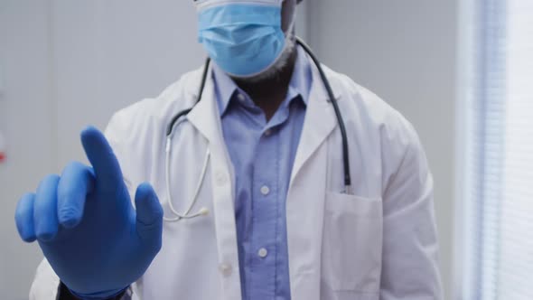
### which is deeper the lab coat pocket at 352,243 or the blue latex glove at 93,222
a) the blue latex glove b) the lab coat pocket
b)

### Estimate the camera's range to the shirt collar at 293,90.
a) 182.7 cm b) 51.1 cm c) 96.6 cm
c)

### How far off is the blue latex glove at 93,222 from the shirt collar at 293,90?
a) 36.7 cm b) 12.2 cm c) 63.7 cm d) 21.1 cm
a)

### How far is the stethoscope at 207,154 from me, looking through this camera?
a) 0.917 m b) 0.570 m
a)

